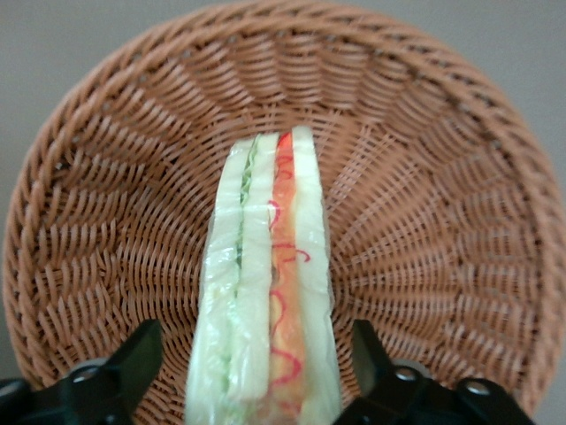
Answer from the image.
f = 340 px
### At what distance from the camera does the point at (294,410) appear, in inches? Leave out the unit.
4.2

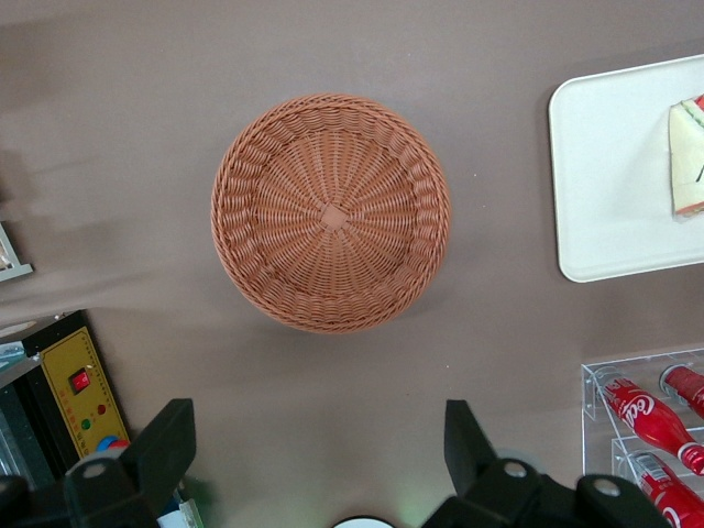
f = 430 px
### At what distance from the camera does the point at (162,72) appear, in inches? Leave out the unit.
21.0

